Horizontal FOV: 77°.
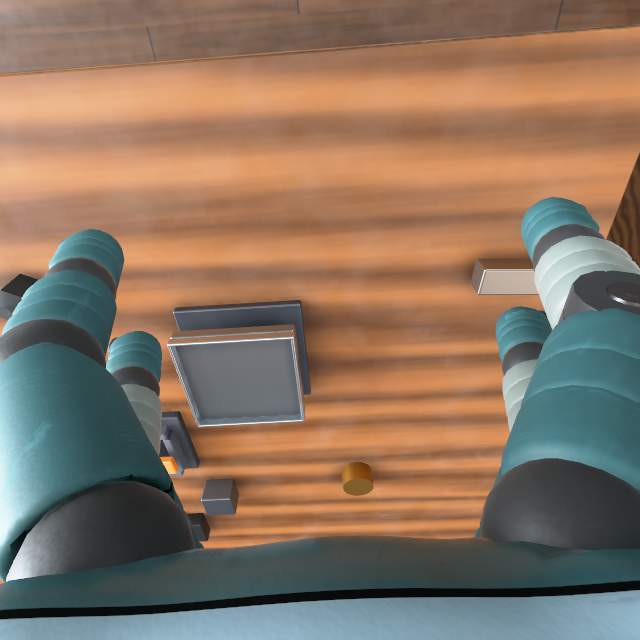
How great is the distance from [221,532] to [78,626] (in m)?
0.624

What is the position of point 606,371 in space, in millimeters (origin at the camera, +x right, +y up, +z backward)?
(39, -7, -54)

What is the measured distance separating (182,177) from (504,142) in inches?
8.78

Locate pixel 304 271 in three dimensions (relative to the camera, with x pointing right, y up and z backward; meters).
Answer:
(-0.013, 0.040, -0.327)

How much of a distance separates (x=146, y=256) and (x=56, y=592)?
1.030ft

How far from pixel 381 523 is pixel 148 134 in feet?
1.799

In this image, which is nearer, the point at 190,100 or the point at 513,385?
the point at 513,385

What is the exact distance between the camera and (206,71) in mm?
244

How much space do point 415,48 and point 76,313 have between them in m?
0.250

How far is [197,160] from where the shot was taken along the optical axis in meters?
0.275

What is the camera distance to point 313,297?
1.121 feet

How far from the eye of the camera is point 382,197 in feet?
0.957

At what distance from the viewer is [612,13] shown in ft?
2.859

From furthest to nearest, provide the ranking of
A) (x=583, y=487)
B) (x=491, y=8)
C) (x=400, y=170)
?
1. (x=491, y=8)
2. (x=400, y=170)
3. (x=583, y=487)

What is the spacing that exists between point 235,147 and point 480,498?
51.7cm

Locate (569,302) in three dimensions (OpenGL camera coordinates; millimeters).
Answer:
(46, 3, -73)

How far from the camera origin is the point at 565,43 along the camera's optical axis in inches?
9.40

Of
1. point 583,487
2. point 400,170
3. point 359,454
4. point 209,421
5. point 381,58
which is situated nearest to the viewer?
point 583,487

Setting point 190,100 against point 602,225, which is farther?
point 602,225

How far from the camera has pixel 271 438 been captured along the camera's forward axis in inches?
17.79

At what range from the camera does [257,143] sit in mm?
269

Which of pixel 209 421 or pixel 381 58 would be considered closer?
pixel 381 58

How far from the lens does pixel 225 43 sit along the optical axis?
0.892 meters
